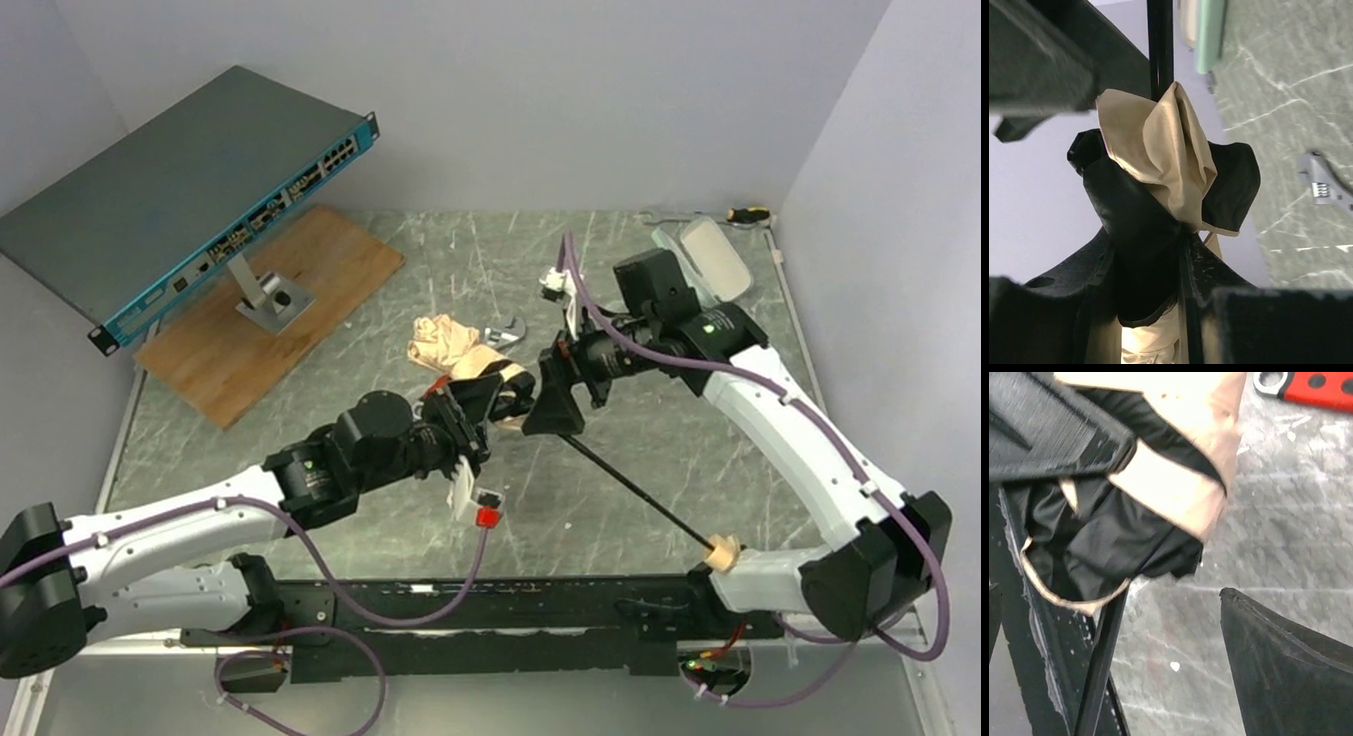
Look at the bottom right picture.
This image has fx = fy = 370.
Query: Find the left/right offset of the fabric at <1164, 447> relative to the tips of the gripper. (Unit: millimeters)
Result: 19mm right
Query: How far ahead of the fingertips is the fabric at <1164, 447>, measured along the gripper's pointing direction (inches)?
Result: 0.7in
